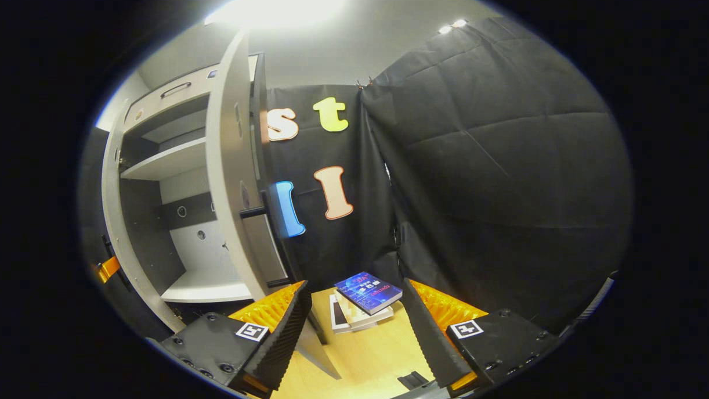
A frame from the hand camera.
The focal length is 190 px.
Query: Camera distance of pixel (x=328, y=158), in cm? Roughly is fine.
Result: approx. 99 centimetres
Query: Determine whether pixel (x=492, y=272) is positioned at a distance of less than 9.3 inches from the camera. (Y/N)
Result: N
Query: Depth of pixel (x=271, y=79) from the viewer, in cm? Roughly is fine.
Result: approx. 87 centimetres
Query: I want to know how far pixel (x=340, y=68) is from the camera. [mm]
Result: approx. 1056 millimetres
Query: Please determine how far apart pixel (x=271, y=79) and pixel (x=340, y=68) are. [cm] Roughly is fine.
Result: approx. 53 centimetres
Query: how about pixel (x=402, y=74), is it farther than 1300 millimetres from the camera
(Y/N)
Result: N
